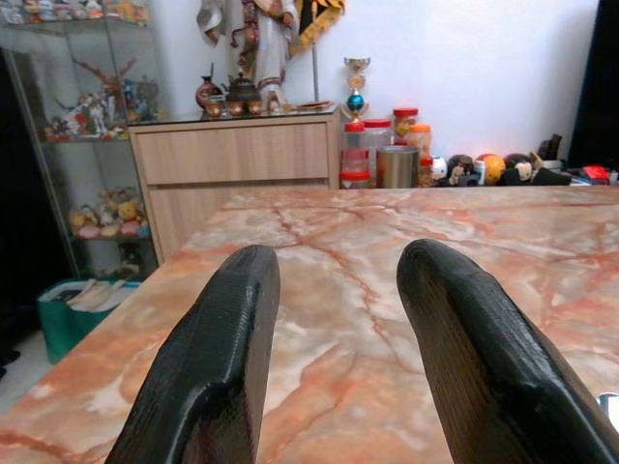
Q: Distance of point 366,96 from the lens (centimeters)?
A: roughly 157.5cm
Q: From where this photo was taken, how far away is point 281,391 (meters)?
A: roughly 0.343m
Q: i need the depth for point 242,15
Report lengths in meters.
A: roughly 1.260m
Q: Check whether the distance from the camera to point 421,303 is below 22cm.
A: yep
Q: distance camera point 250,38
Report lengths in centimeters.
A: roughly 128.4cm
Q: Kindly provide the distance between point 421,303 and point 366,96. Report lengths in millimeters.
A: roughly 1594mm
